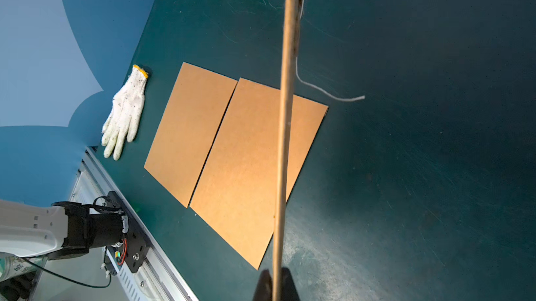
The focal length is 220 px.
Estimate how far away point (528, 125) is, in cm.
20.1
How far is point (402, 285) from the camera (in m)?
0.229
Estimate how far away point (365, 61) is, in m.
0.285
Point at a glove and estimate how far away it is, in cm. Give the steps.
Location: (122, 121)
Edge pixels: (111, 152), (141, 68)
Size in pixels = √((141 - 111)² + (152 - 68)²) = 89 px
Physical size ≈ 21.8 cm
Distance = focal length · physical size / size in pixels = 220 · 21.8 / 89 = 53.9 cm
